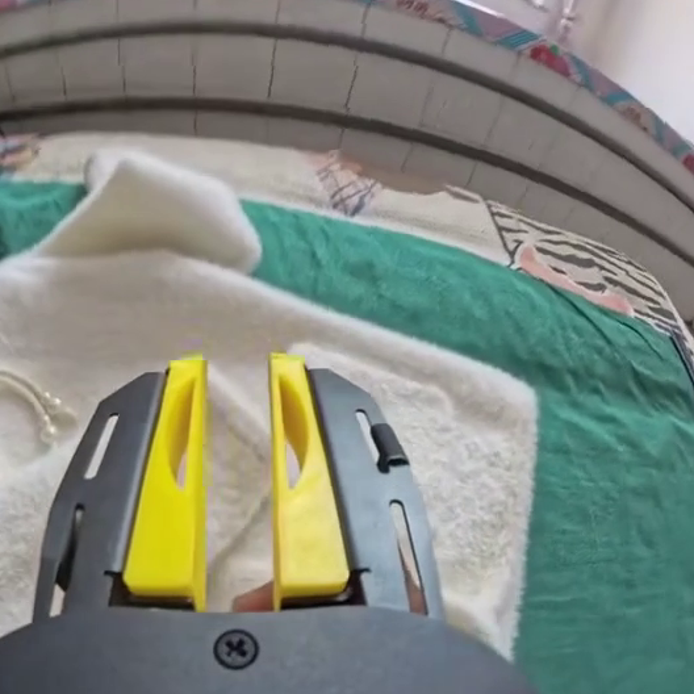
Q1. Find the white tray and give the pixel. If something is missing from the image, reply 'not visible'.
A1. not visible

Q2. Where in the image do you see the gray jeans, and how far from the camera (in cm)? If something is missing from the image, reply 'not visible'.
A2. not visible

Q3. farther from camera: the white fuzzy cardigan at <67, 327> or the surface at <425, 139>? If something is missing from the image, reply 'not visible'.
A3. As for the white fuzzy cardigan at <67, 327> and the surface at <425, 139>, the farther away is the surface at <425, 139>.

